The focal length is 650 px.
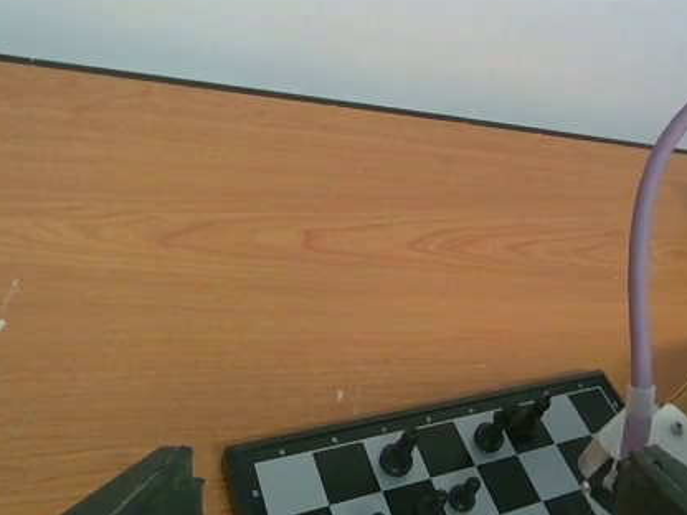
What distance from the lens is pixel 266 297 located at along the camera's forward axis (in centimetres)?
46.0

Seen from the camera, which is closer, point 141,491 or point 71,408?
point 141,491

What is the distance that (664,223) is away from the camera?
2.186ft

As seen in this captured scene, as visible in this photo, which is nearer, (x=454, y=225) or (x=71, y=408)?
(x=71, y=408)

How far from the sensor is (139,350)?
1.333ft

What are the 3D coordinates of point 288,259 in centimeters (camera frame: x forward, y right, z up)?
(49.2, -4.0, -0.2)

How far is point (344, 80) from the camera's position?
2.270 feet

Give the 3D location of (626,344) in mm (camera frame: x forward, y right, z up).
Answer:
(516, 235, -72)

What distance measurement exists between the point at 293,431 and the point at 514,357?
0.181 metres

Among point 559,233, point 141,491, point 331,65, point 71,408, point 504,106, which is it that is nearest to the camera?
point 141,491

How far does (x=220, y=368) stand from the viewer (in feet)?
1.348

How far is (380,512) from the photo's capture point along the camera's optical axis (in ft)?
1.079

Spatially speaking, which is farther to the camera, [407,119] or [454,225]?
[407,119]

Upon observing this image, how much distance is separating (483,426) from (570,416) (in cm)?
7.4

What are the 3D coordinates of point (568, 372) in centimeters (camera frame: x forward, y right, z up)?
(47.9, 17.2, -8.7)

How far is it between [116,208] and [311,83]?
28.5cm

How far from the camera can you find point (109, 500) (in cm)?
7.6

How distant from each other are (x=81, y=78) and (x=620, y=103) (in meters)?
0.603

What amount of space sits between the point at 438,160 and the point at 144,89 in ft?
0.925

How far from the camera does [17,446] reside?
34.9 centimetres

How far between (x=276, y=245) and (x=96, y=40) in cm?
28.9

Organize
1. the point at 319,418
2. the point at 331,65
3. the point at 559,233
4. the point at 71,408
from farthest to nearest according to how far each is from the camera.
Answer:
the point at 331,65, the point at 559,233, the point at 319,418, the point at 71,408

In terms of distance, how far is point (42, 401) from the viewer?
36.9 cm
